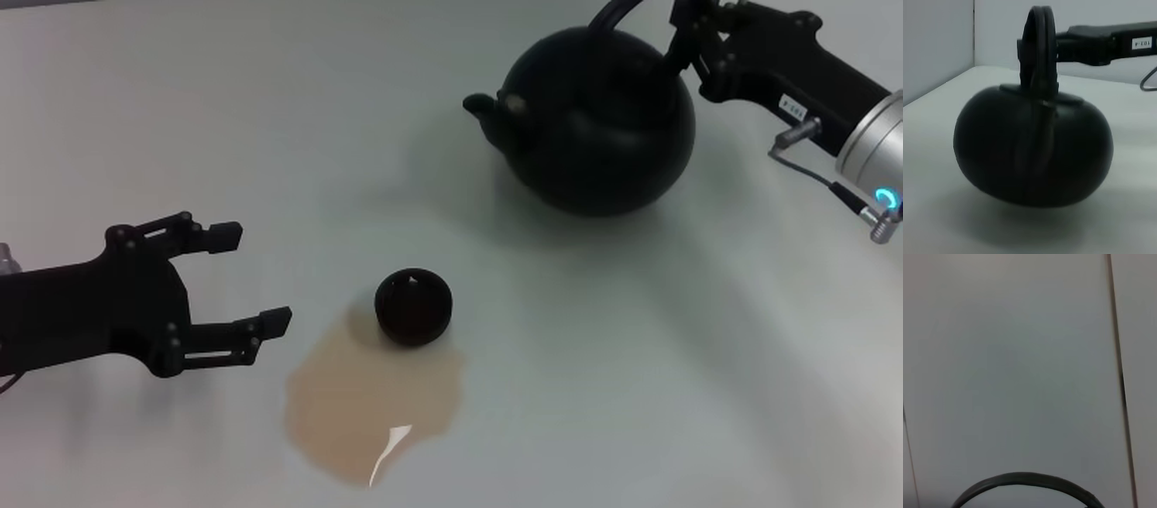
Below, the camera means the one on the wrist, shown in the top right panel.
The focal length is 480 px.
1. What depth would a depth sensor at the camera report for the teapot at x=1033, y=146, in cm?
35.1
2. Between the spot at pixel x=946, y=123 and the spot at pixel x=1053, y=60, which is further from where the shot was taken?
spot at pixel x=946, y=123
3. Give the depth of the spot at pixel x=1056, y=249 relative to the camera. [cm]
39.3
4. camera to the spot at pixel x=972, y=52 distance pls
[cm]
87.6
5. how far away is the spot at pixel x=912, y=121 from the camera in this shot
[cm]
62.9
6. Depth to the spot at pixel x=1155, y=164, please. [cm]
54.5
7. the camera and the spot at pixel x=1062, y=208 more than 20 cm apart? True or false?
true
